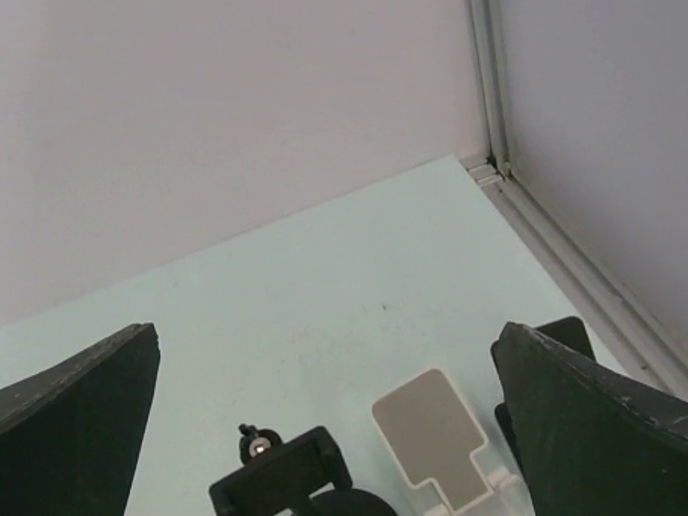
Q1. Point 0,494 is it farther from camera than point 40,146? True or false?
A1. False

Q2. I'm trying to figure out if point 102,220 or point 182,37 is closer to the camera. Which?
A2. Point 182,37

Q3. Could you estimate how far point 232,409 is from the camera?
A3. ~60.6 cm

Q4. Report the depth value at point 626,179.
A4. ~56.1 cm

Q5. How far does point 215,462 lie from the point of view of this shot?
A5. ~56.2 cm

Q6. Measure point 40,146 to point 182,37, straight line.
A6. ~21.7 cm

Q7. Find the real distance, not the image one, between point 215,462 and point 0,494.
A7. ~51.7 cm

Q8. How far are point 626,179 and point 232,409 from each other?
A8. ~44.8 cm

